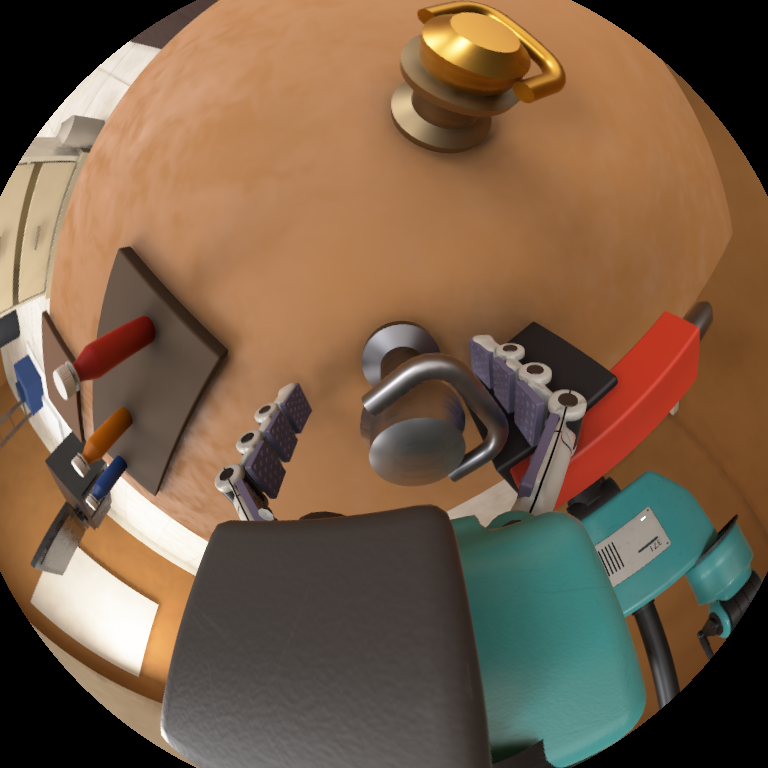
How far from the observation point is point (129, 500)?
1702 mm

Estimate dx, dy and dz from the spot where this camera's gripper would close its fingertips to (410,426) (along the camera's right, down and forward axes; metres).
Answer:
(0.007, 0.016, -0.071)

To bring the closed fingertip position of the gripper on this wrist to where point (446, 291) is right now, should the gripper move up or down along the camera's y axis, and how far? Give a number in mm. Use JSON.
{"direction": "up", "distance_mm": 51}

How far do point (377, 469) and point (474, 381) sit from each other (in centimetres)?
4.5

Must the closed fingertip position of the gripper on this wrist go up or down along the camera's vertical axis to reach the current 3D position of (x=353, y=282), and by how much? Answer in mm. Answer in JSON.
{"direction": "up", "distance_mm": 54}

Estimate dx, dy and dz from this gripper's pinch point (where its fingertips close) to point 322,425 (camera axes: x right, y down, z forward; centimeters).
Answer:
(-4.7, 3.4, 3.7)

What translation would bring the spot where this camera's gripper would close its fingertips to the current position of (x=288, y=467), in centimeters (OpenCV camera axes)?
(-8.6, 7.7, 6.0)

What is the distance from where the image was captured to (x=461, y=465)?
0.096 m

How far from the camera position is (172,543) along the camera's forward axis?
2159 millimetres

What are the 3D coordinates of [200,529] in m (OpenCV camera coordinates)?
(-0.300, 0.238, 0.298)

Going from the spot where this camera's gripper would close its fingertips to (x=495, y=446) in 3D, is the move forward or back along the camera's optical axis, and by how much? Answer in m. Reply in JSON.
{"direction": "back", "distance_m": 0.061}

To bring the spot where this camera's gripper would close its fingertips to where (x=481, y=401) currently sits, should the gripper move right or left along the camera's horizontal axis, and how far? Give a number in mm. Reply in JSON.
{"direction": "right", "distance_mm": 30}

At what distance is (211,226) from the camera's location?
4.45 inches

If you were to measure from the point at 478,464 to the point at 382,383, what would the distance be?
0.051 m

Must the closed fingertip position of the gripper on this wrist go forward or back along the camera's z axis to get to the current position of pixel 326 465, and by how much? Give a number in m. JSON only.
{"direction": "forward", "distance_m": 0.058}

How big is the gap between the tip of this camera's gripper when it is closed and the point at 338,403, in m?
0.046

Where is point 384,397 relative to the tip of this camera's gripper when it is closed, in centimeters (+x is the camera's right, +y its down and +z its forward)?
(-0.1, 0.7, -7.3)

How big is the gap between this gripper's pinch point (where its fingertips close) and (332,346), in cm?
3.9

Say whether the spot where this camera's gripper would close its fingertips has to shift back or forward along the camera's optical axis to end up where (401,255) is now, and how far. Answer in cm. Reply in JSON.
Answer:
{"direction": "back", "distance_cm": 2.0}

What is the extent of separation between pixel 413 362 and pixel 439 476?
4.5 centimetres
